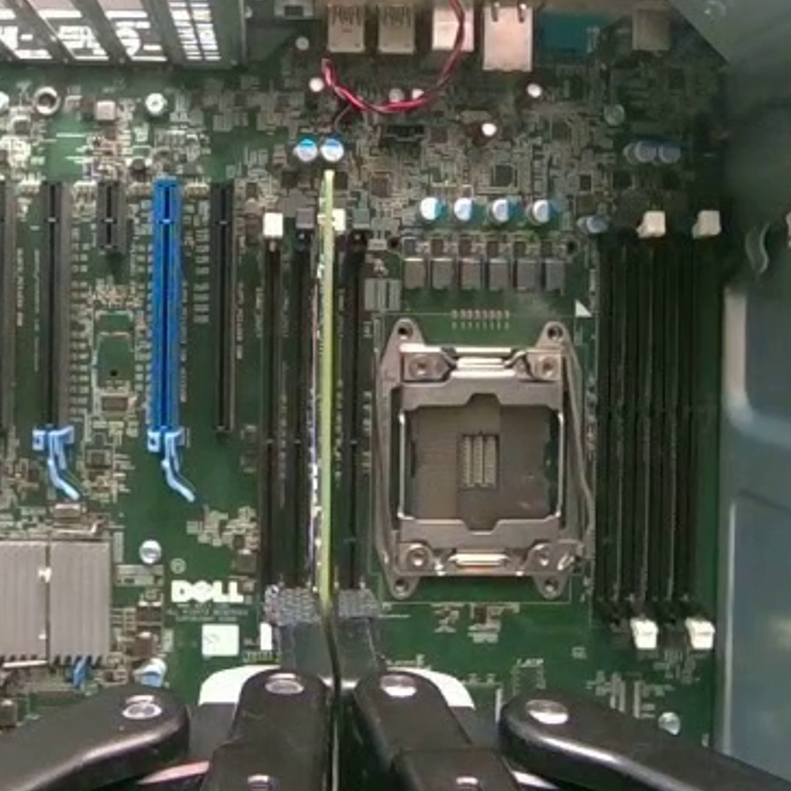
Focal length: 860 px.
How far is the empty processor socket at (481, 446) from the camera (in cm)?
31.8
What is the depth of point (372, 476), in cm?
31.8
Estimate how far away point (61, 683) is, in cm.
31.6
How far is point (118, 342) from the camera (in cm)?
31.8
